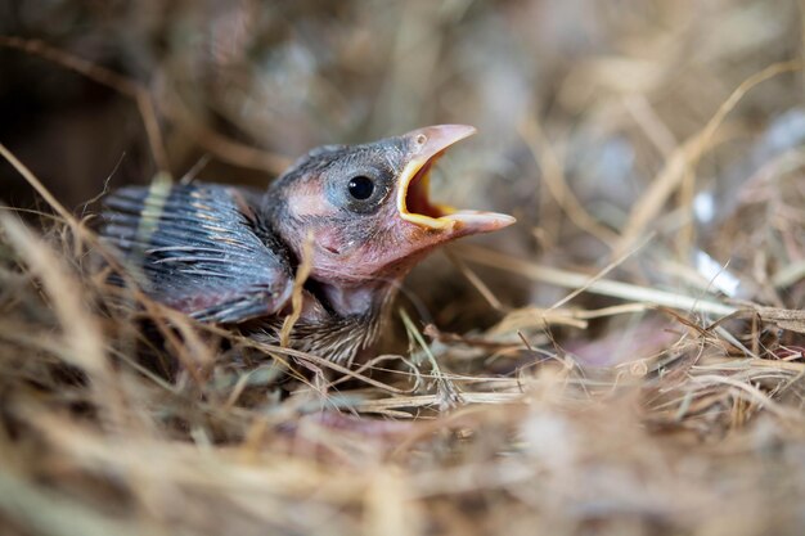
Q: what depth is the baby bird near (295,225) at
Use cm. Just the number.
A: 12.3
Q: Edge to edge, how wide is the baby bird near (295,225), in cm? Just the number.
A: 2.0
